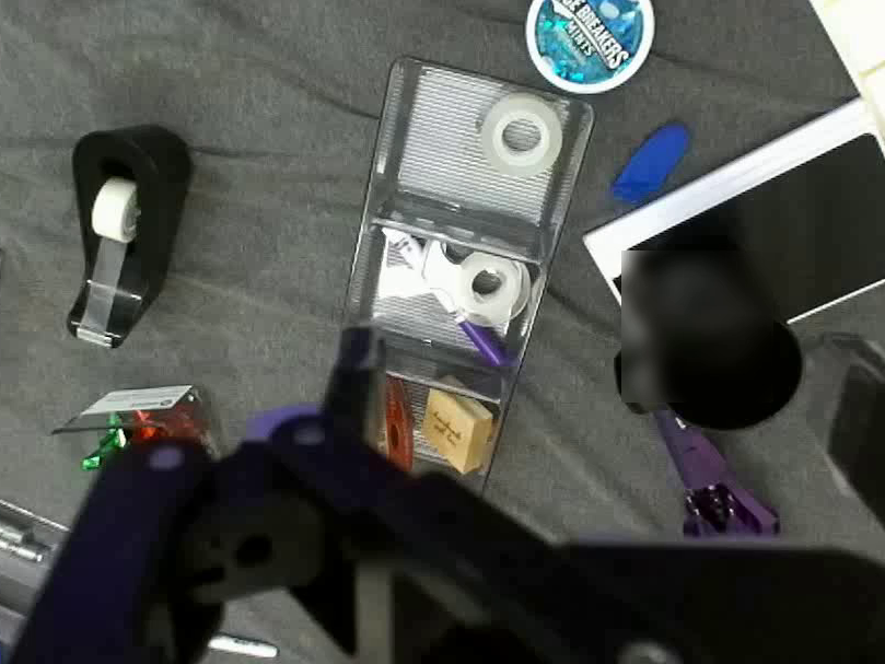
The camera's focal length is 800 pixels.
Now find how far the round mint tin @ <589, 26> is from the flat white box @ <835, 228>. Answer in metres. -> 0.218
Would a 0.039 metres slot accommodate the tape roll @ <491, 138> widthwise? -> no
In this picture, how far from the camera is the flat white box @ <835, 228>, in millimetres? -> 546
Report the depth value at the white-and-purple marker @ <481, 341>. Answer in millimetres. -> 597
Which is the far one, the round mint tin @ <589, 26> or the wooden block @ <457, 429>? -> wooden block
